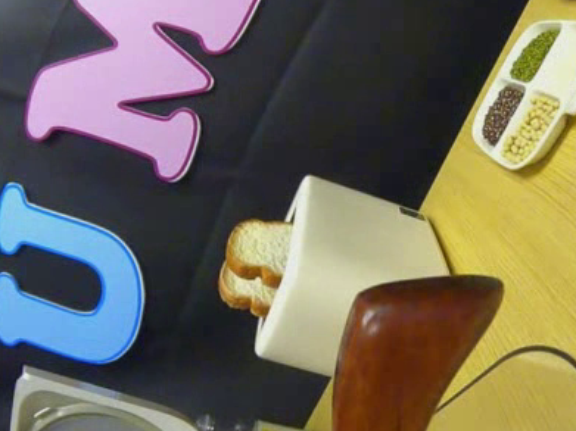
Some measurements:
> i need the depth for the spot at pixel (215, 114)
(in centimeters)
67 cm
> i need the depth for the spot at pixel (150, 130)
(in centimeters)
68 cm
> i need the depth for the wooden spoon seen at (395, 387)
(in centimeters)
9 cm
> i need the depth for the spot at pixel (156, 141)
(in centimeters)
68 cm
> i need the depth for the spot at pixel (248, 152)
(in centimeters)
68 cm
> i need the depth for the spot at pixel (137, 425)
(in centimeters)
47 cm
